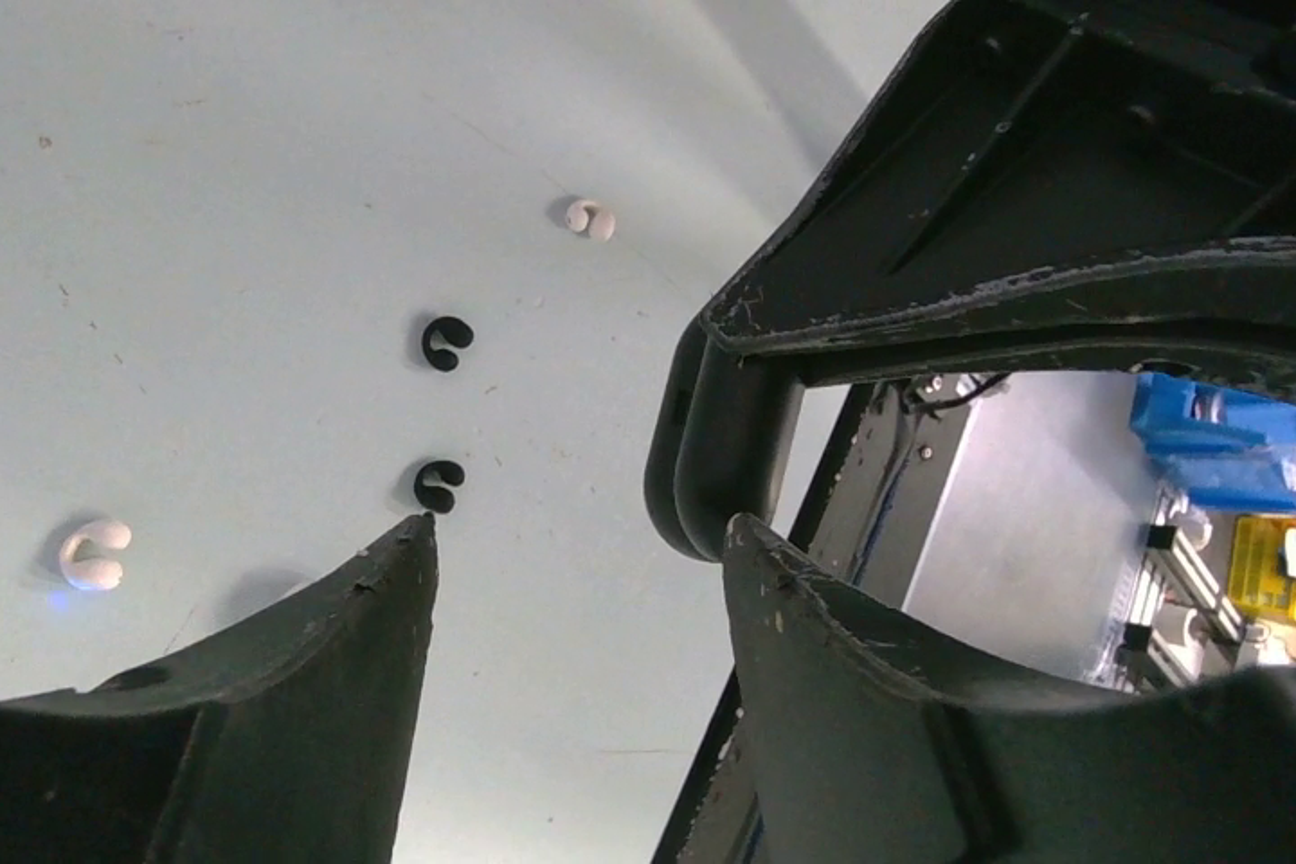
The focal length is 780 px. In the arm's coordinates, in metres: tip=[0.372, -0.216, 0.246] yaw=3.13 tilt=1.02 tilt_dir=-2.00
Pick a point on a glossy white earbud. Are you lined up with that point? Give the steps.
Glossy white earbud: pixel (94, 575)
Going straight down, the gripper lands at: (295, 486)
Error right in the image: about -0.078 m
Error up in the image: about -0.032 m
Image right, in the arm's axes = (cos(yaw), sin(yaw)) = (cos(3.13), sin(3.13)) = (-1.000, 0.012)
Image up, in the arm's axes = (-sin(yaw), cos(yaw)) = (-0.012, -1.000)
Move = error right * image right + error up * image up = -0.078 * (-1.000, 0.012) + (-0.032) * (-0.012, -1.000) = (0.078, 0.031) m
Target = tip + move = (0.372, -0.216) + (0.078, 0.031) = (0.450, -0.185) m
Distance to move = sqrt(0.078^2 + 0.031^2) = 0.084 m
Lined up (within 0.02 m)? 0.084 >= 0.02, so no
